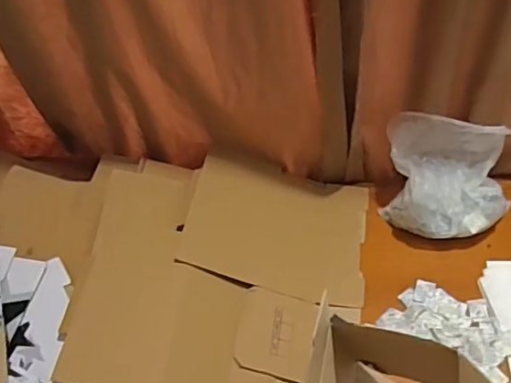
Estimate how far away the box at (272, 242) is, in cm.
93.4
